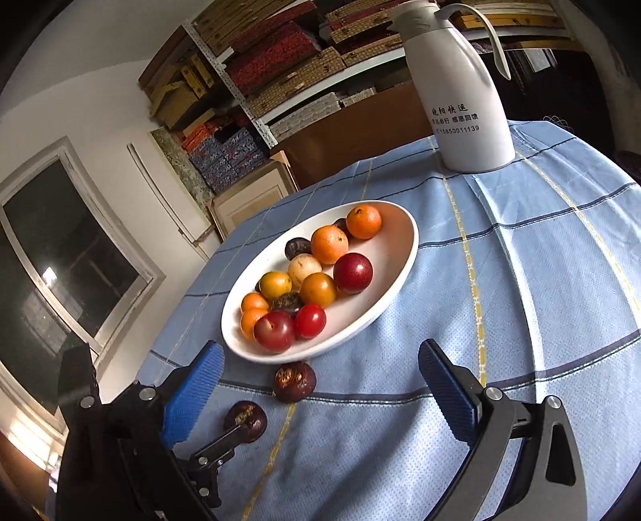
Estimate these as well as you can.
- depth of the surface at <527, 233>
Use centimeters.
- Close to 18cm.
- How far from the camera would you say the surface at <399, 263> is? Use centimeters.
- It's 23cm away.
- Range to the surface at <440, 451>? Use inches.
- It's roughly 4in from the lens.
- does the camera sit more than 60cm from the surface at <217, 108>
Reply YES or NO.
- YES.
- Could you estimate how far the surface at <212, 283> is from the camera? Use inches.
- Estimated at 20in.
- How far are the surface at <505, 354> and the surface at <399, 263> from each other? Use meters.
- The distance is about 0.13m.
